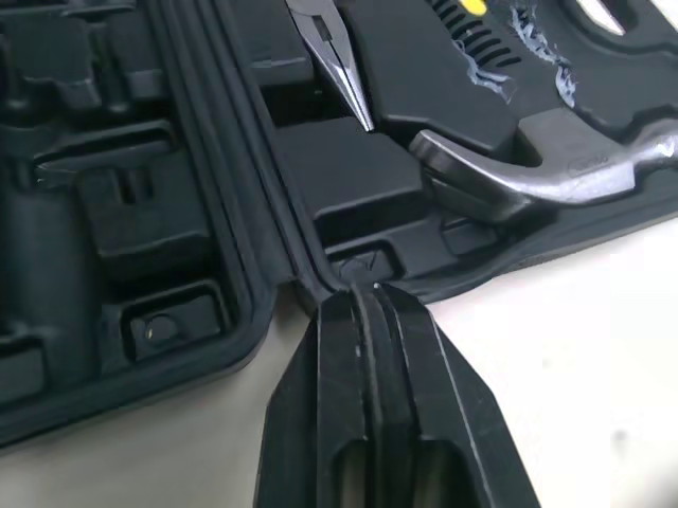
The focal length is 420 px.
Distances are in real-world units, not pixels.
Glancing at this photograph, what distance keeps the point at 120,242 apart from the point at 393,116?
91 mm

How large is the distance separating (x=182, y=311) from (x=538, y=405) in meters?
0.111

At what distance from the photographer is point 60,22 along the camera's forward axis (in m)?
0.130

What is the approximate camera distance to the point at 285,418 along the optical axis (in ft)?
0.200

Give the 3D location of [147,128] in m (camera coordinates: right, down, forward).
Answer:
(-0.060, -0.039, 0.128)

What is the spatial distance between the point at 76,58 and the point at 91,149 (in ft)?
0.096

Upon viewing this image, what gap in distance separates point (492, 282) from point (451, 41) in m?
0.091

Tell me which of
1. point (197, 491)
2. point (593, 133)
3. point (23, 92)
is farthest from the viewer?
point (593, 133)

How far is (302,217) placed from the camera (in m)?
0.112

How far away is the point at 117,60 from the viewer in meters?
0.127

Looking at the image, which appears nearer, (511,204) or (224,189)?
(224,189)

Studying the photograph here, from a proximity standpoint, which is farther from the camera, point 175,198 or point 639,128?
point 639,128

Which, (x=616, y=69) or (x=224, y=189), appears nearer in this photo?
(x=224, y=189)

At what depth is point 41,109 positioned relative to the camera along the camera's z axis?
12.4cm

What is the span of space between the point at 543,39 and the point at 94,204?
0.577 ft

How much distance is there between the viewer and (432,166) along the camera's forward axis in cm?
13.9

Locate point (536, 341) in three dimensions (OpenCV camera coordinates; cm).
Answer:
(6.5, 2.9, 13.6)

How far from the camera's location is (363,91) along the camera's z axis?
14.0 cm

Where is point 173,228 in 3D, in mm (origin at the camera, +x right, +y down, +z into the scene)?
(-45, -7, 112)

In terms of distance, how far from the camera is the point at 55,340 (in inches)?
4.02

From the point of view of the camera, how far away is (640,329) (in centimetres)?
14.5

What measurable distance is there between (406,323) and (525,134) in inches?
3.96

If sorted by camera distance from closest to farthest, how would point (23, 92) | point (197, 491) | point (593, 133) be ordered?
point (197, 491), point (23, 92), point (593, 133)
